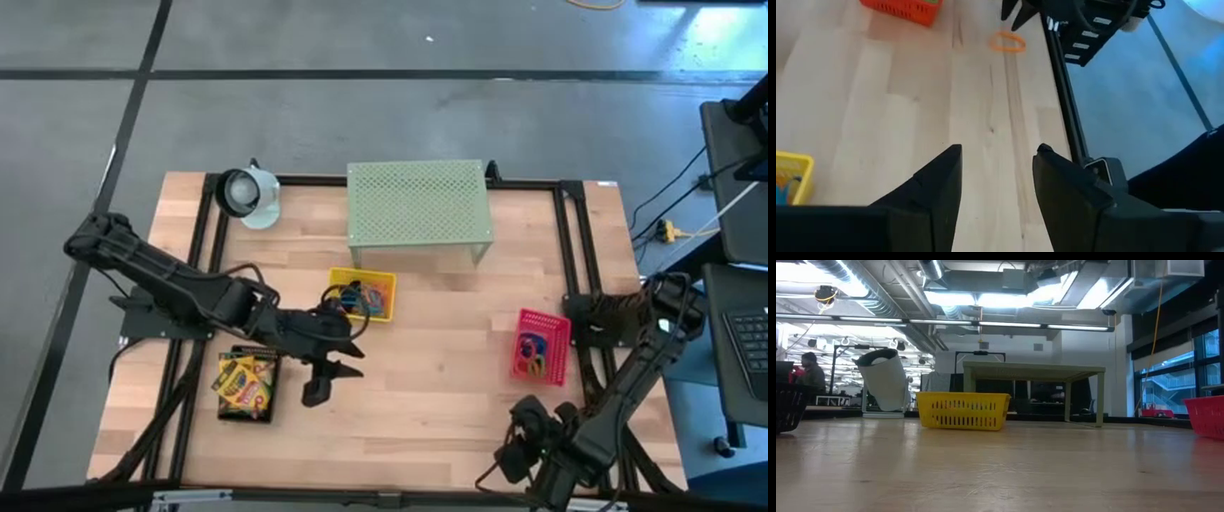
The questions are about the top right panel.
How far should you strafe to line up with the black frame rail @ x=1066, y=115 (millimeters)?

right by 145

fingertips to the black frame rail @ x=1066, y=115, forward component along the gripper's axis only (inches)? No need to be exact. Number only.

12

